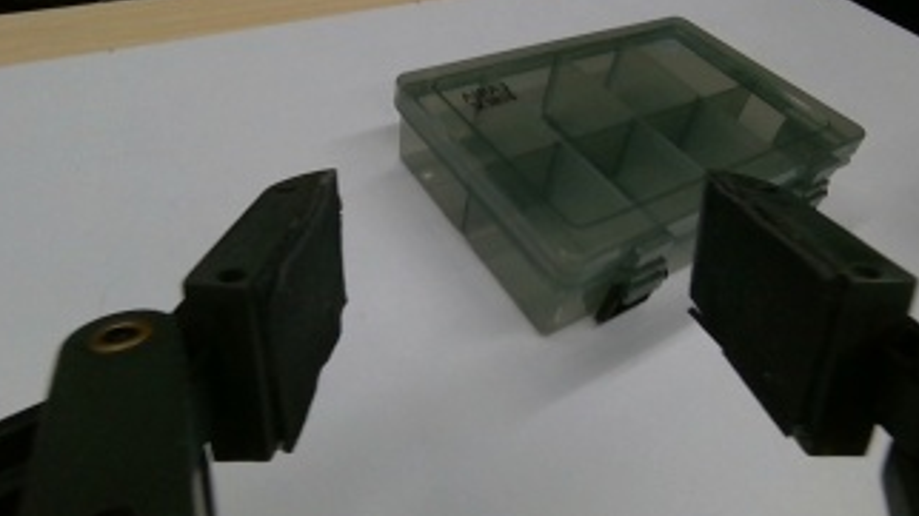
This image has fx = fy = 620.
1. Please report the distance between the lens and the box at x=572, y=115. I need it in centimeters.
33.0 cm
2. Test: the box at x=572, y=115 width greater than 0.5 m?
no
